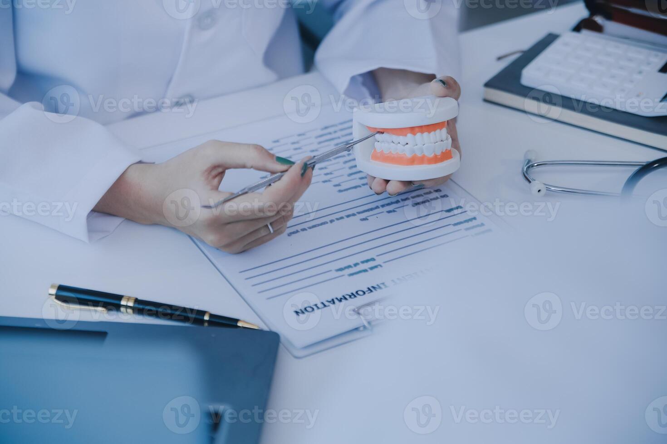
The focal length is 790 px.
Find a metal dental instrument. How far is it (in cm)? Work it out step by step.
Location: (280, 175)
Endpoints: (201, 207), (380, 131)
Apparent span = √((380 - 201)² + (207 - 131)²) = 194 px
Actual span ≈ 12.9 cm
Distance from the camera = focal length · actual span / apparent span = 790 · 12.9 / 194 = 52.5 cm
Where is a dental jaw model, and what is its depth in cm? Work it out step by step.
Location: (407, 138)
Endpoints: (355, 138), (449, 137)
Apparent span = √((449 - 355)² + (138 - 137)²) = 94 px
Actual span ≈ 6.5 cm
Distance from the camera = focal length · actual span / apparent span = 790 · 6.5 / 94 = 54.6 cm
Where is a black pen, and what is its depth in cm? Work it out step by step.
Location: (139, 307)
Endpoints: (49, 291), (259, 327)
Apparent span = √((259 - 49)² + (327 - 291)²) = 213 px
Actual span ≈ 13.3 cm
Distance from the camera = focal length · actual span / apparent span = 790 · 13.3 / 213 = 49.3 cm
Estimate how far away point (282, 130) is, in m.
0.656
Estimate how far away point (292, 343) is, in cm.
48.0
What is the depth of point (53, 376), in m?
0.456
